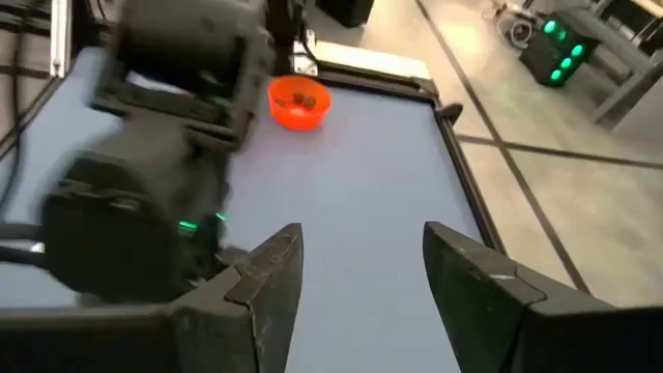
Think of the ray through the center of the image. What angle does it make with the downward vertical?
41°
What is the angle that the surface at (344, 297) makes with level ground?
0°
